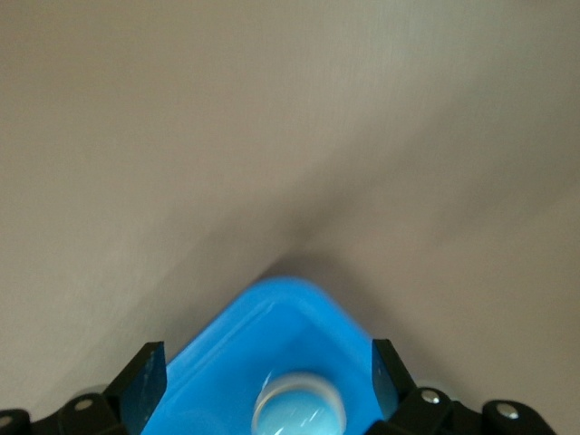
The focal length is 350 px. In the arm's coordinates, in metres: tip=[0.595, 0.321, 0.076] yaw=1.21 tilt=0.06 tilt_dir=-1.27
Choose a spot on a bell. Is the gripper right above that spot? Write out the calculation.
Bell: at (299, 409)
Spot straight below the gripper: (277, 305)
Error right in the picture: about 0.012 m
Error up in the picture: about -0.075 m
Picture right, in the arm's axes = (cos(yaw), sin(yaw)) = (cos(1.21), sin(1.21)) = (0.353, 0.936)
Picture up, in the arm's axes = (-sin(yaw), cos(yaw)) = (-0.936, 0.353)
Move = error right * picture right + error up * picture up = 0.012 * (0.353, 0.936) + (-0.075) * (-0.936, 0.353) = (0.074, -0.015) m
Target = tip + move = (0.595, 0.321) + (0.074, -0.015) = (0.669, 0.306) m
Length of the move = sqrt(0.074^2 + (-0.015)^2) = 0.076 m
Lined up (within 0.02 m)? 0.076 >= 0.02, so no
